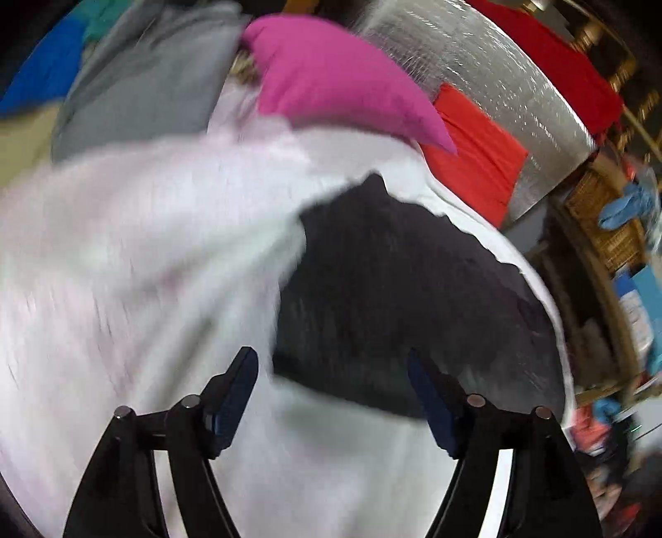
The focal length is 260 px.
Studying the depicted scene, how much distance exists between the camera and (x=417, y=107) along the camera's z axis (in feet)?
1.12

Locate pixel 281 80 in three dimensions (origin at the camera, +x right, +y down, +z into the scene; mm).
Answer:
(-61, -253, 234)

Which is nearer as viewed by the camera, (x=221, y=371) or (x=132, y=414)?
(x=132, y=414)

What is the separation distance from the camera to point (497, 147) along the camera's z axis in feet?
2.06

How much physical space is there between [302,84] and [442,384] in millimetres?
338

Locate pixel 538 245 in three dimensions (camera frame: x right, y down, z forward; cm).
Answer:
(102.5, -19.1, 93.1)

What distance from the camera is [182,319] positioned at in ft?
0.53

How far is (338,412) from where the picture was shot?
16.6 cm

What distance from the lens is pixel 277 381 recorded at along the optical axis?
164 millimetres

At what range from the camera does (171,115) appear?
25.5 centimetres

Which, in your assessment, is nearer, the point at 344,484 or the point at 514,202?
the point at 344,484

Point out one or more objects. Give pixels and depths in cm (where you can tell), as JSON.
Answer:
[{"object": "silver foil panel", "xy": [476, 70]}, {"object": "red pillow", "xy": [476, 157], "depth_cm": 62.4}, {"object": "dark grey-black garment", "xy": [397, 289]}, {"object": "pink pillow", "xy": [339, 83], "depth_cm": 25.8}, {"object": "white bedspread", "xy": [124, 269], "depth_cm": 15.9}]

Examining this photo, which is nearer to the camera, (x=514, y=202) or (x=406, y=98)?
(x=406, y=98)

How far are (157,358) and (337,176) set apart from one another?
35.7 centimetres

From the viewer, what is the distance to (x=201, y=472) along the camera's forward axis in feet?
0.14

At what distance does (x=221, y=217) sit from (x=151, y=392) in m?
0.17

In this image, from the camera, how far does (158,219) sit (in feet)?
0.65

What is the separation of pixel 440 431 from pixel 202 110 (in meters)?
0.46
